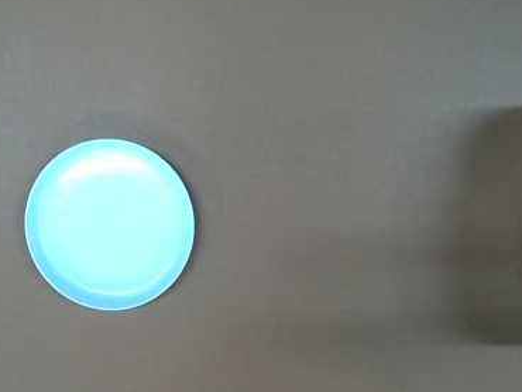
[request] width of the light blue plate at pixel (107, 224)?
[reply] 18.5cm.
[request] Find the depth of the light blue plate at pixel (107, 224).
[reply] 60.1cm.
